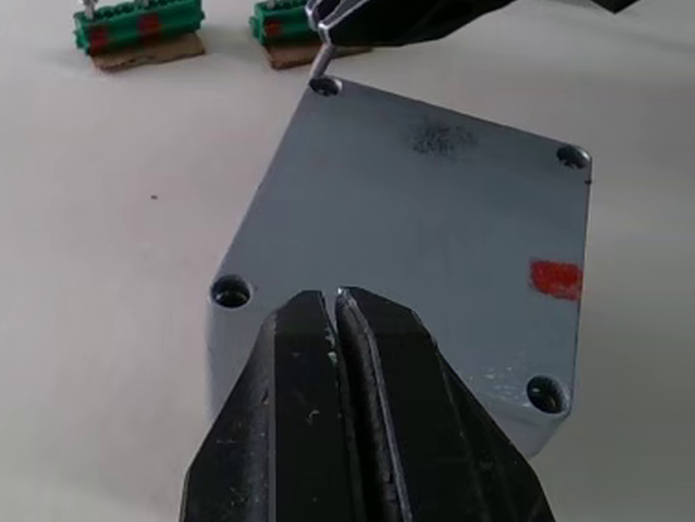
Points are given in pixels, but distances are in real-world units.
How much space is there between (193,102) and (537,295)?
0.151 m

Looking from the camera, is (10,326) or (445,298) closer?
(445,298)

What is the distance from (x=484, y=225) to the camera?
0.545ft

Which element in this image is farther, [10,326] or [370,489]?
[10,326]

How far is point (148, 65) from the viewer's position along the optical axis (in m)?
0.263

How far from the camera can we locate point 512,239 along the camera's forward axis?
0.165 meters

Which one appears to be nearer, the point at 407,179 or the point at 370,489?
the point at 370,489

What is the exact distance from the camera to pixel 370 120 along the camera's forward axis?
0.579 ft

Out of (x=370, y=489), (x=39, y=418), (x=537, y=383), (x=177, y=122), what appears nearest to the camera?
(x=370, y=489)

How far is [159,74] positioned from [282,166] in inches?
4.72

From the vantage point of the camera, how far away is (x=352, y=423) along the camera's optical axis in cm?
6.8

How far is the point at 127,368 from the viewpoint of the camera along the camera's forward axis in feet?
0.621

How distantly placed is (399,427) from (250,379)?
0.017 m

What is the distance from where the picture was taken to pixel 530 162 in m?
0.179

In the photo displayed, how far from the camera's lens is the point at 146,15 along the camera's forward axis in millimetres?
256

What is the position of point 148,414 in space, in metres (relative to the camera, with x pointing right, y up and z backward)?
(-0.052, -0.040, -0.183)

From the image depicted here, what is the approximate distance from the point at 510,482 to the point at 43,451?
0.142 metres

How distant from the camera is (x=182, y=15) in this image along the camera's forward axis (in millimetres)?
264

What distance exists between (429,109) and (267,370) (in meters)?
0.122

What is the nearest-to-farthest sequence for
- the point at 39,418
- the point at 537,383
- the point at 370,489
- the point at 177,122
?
1. the point at 370,489
2. the point at 537,383
3. the point at 39,418
4. the point at 177,122

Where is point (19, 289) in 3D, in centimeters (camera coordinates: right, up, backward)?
(-9.4, -0.8, -19.7)

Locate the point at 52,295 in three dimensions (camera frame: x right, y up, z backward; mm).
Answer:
(-84, -10, -198)

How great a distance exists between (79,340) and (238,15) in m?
0.157
